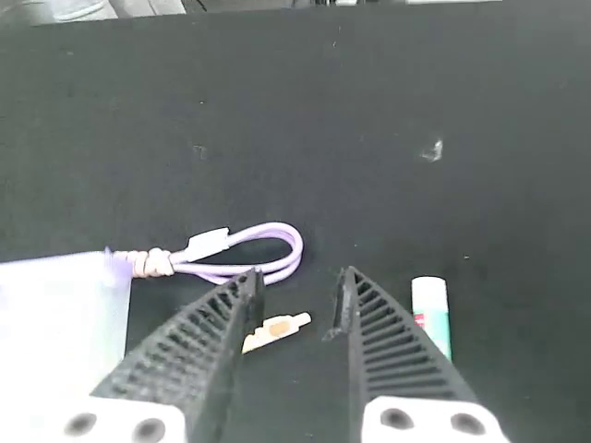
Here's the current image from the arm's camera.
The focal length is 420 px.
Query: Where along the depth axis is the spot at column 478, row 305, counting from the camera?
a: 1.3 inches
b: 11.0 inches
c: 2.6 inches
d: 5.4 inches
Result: b
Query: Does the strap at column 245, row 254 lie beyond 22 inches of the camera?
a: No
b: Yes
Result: a
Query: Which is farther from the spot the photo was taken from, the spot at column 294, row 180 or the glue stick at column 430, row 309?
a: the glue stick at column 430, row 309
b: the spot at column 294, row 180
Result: b
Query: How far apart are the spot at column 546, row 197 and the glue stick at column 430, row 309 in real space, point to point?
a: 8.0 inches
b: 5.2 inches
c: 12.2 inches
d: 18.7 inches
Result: b
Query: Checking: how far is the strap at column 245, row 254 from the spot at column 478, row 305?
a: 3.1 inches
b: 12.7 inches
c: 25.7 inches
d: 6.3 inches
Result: d
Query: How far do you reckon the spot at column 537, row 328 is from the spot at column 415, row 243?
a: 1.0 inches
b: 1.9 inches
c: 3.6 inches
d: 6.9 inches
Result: c
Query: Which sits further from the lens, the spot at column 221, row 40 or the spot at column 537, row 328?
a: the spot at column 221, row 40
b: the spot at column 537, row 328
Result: a
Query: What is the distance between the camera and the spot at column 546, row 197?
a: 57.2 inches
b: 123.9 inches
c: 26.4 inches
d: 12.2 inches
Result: d
